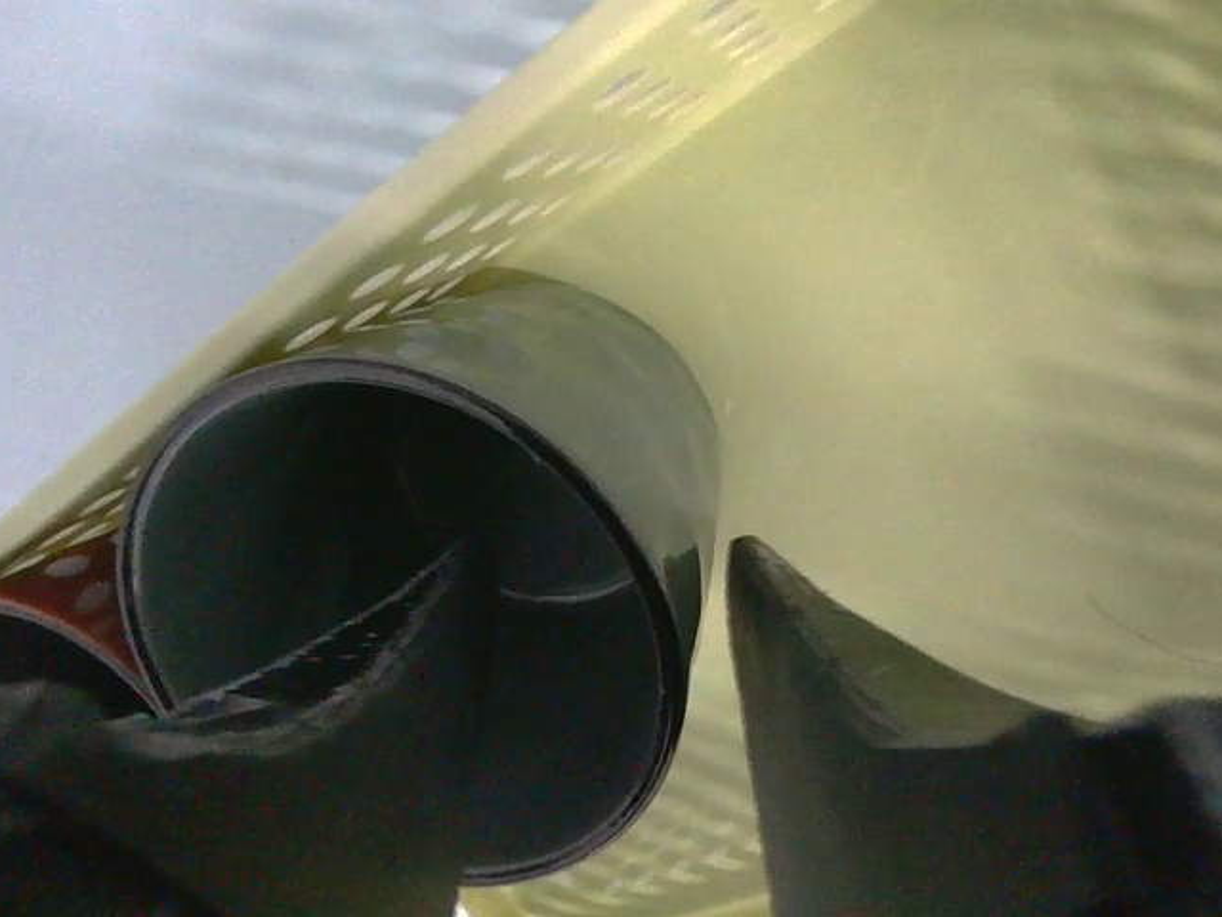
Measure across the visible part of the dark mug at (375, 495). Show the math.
True size ≈ 7.9 cm
Opposite edges: (207, 396), (686, 680)
Size in pixels = √((686 − 207)² + (680 − 396)²) = 557 px
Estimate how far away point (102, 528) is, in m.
0.152
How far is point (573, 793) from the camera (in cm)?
13.8
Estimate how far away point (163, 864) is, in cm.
3.8
